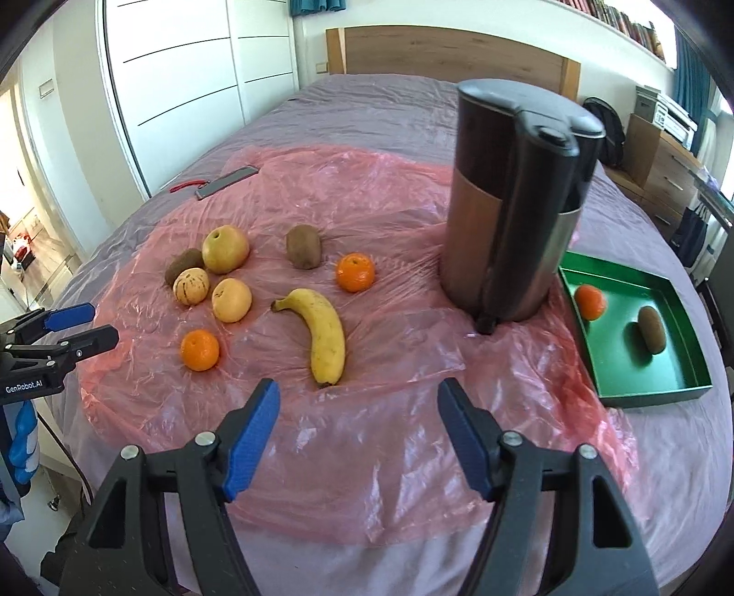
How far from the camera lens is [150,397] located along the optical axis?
0.755ft

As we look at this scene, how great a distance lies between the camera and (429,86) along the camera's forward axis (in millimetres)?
1038

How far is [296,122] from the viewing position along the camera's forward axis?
2.721 ft

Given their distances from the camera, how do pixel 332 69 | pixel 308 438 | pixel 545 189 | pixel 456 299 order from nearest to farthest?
pixel 545 189, pixel 308 438, pixel 456 299, pixel 332 69

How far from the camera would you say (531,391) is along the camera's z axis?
0.680 feet

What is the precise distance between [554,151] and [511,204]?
0.048 m

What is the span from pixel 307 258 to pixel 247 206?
0.195 metres

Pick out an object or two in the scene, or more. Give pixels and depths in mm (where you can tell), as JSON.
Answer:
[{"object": "green tray", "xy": [651, 394]}, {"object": "tall steel kettle", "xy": [513, 201], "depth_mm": 136}, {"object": "banana", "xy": [325, 337], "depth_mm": 265}, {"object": "kiwi", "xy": [652, 329]}, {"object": "mandarin", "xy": [590, 300], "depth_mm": 245}]

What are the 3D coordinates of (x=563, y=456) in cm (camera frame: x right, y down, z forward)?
(6.4, 4.7, 6.2)

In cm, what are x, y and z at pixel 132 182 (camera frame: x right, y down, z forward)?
(-84.1, -46.9, 72.1)

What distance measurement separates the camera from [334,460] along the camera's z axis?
0.197 m

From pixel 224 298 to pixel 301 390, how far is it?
0.139m

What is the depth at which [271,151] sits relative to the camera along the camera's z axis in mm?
615

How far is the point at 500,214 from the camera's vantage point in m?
0.196

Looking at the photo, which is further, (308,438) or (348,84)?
(348,84)

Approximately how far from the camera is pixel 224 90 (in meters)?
0.945

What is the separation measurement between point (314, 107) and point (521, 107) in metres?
1.160

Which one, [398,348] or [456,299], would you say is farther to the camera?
[456,299]
